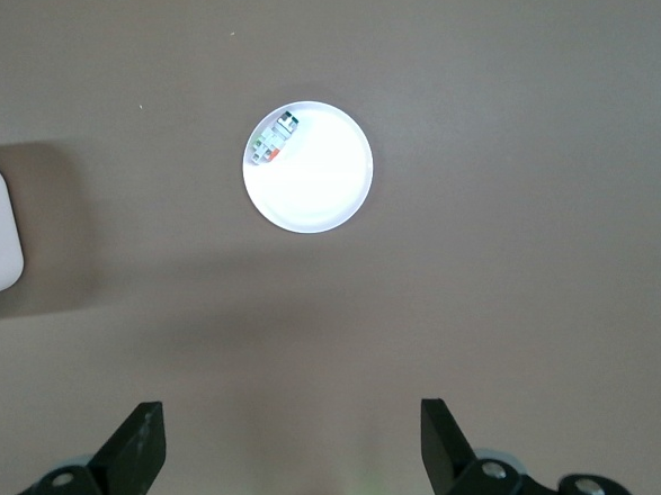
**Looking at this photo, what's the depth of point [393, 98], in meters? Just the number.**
0.621

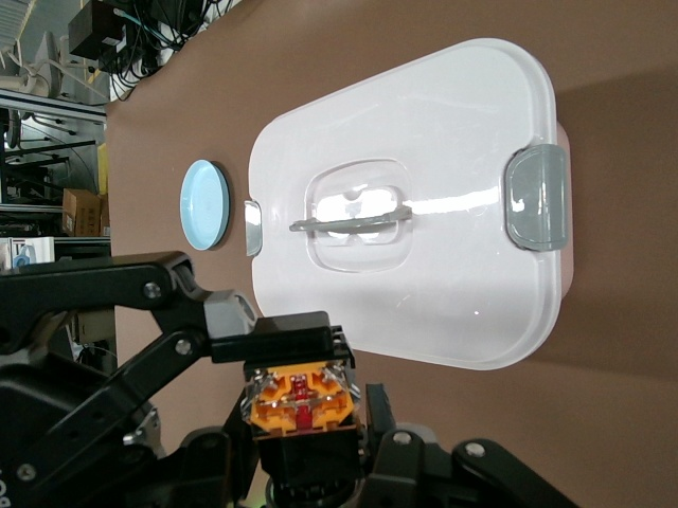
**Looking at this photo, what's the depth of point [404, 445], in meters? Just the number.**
0.113

